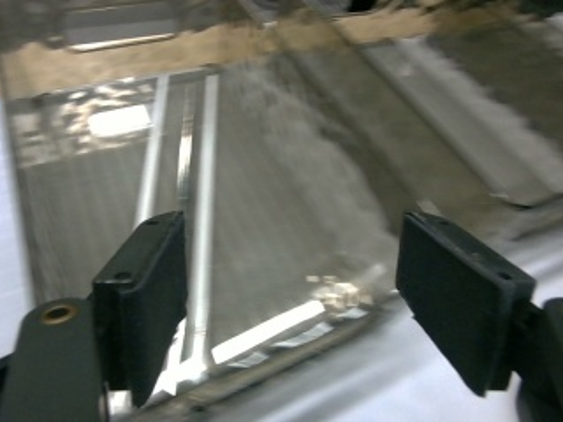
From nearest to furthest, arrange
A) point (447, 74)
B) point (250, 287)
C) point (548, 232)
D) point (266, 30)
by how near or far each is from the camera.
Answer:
point (250, 287) → point (266, 30) → point (548, 232) → point (447, 74)

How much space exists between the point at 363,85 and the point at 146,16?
0.545 ft

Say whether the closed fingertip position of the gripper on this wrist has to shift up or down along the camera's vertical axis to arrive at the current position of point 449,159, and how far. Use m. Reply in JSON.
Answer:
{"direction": "up", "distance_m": 0.033}

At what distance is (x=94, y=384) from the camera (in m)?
0.049

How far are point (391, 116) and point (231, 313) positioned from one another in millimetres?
146

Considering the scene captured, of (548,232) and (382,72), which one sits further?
(548,232)

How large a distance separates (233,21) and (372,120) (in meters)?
0.130

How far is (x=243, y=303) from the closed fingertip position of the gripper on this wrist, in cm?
10.3

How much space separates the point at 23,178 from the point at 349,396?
0.581ft

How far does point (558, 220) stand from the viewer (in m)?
0.241

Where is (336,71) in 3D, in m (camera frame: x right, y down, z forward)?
(0.038, -0.097, 0.265)

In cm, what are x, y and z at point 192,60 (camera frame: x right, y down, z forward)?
(-7.5, -12.7, 31.6)

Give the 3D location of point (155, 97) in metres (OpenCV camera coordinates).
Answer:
(-0.099, -0.089, 0.292)

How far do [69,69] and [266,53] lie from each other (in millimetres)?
152

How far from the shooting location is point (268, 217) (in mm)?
240

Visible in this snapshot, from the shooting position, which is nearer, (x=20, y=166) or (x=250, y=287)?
(x=20, y=166)

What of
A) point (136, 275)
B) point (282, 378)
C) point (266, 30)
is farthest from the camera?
point (266, 30)

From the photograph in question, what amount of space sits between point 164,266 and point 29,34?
0.830 feet

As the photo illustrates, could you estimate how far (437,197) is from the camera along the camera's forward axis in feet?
0.694

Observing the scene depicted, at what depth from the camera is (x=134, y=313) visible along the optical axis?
0.214 ft

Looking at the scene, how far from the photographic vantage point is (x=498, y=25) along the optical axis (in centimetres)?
31.1

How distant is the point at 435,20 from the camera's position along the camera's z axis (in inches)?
14.35

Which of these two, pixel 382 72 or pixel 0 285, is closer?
pixel 0 285

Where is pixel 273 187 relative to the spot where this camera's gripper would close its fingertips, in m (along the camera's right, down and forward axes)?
(-0.010, -0.022, 0.143)

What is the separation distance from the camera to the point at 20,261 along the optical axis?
0.198 m

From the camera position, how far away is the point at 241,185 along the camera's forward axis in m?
0.253

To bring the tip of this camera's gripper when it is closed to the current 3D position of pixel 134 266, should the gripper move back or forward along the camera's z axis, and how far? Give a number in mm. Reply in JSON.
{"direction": "back", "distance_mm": 42}
